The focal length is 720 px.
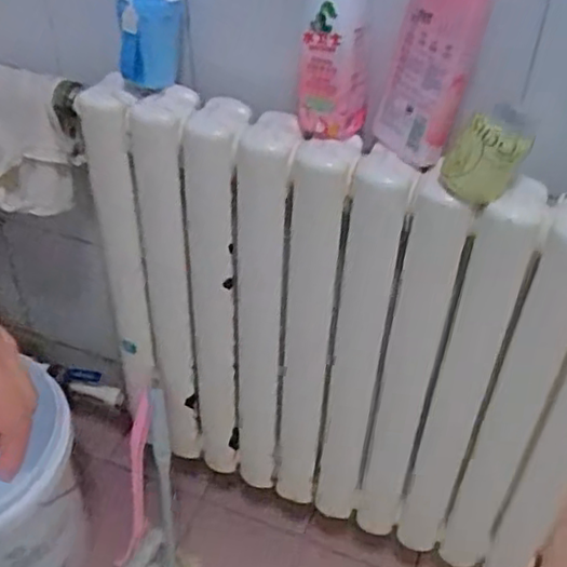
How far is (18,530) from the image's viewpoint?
3.343 ft

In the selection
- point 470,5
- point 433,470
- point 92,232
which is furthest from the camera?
point 92,232

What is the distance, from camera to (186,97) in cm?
84.1

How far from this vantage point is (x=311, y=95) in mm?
773

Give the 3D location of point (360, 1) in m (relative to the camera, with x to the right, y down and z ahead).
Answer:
(0.077, -0.284, 0.708)

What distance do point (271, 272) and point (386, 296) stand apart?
0.149m

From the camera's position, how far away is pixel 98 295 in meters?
1.239

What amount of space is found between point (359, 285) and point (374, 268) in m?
0.038

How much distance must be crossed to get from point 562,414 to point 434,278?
239 mm

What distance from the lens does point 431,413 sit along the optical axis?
0.947 metres

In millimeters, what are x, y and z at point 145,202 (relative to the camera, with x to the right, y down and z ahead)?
(-170, -100, 894)

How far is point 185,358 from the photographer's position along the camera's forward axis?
1047 mm

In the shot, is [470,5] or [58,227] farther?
[58,227]

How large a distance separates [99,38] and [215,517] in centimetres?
79.8

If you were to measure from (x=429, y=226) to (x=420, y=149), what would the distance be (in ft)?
0.288

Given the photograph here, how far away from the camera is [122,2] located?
30.60 inches

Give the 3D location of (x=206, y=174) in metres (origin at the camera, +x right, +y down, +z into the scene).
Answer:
(-0.088, -0.126, 0.829)

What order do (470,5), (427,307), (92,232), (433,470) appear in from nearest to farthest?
(470,5)
(427,307)
(433,470)
(92,232)

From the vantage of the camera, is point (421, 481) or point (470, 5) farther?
point (421, 481)

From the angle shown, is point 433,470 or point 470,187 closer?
point 470,187

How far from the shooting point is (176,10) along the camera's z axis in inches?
31.37

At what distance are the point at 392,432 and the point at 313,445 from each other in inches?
5.36

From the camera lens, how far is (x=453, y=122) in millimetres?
717
